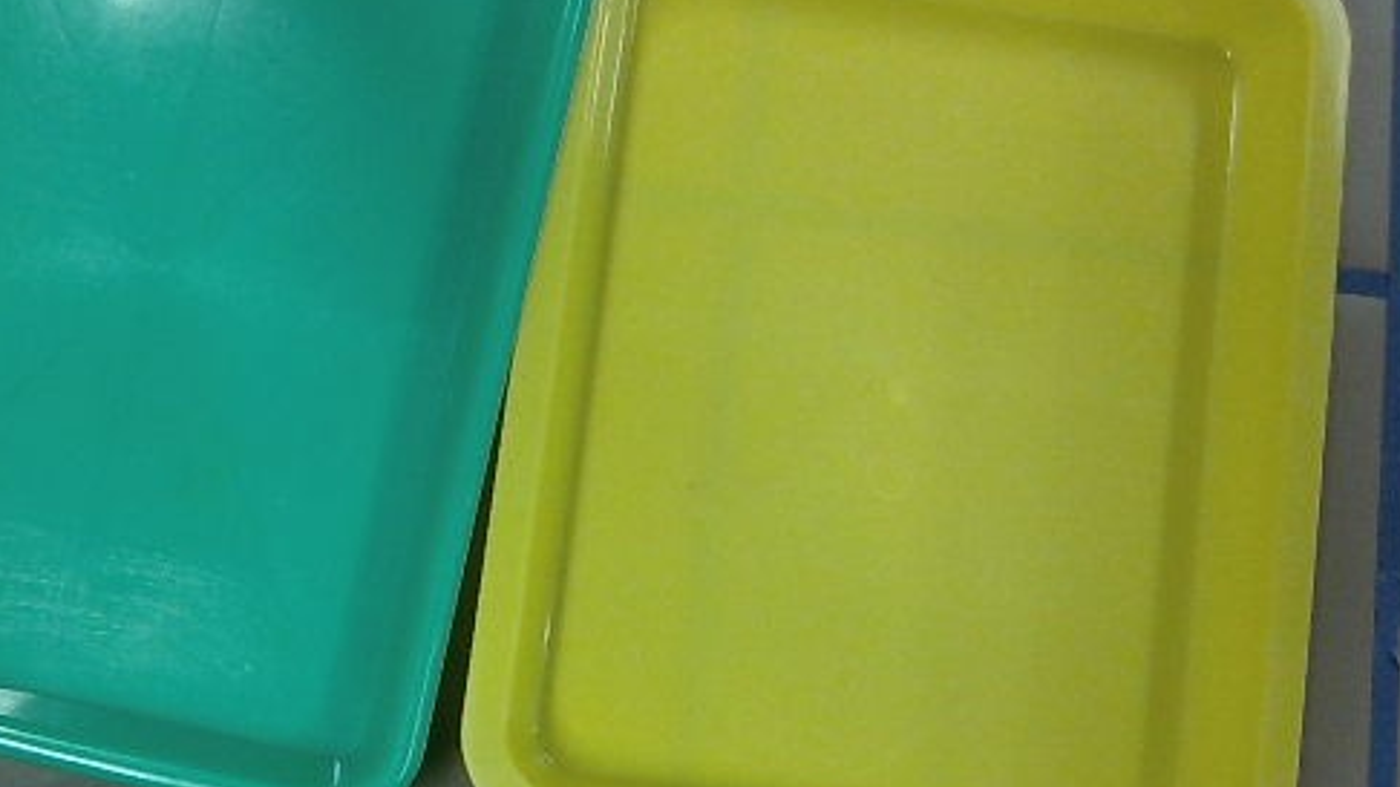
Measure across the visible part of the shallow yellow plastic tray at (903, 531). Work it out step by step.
Real size ≈ 25.7 cm
Edges: (522, 338), (1321, 445)
Size in pixels = √((1321 - 522)² + (445 - 338)²) = 806 px
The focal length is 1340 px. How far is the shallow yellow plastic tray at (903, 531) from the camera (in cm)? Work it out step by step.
Distance = focal length · real size / size in pixels = 1340 · 25.7 / 806 = 42.7 cm
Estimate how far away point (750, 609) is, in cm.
44.5
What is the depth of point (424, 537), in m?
0.424
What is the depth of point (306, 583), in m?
0.440
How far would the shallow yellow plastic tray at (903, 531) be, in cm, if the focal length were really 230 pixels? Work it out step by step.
Distance = focal length · real size / size in pixels = 230 · 25.7 / 806 = 7.3 cm
